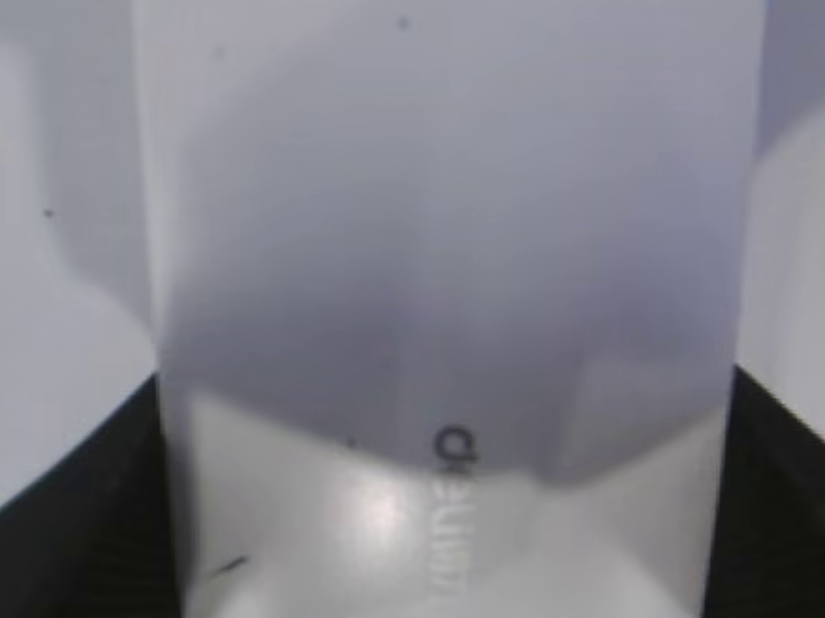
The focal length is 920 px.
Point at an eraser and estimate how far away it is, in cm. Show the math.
Location: (442, 123)
Edges: (153, 279), (739, 279)
Size in the image = 739 - 153 = 586 px
True size ≈ 5.9 cm
Distance from the camera = focal length * true size / size in the image = 920 * 5.9 / 586 = 9.3 cm
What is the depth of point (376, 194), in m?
0.09
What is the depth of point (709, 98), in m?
0.09
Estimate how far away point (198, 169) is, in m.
0.09
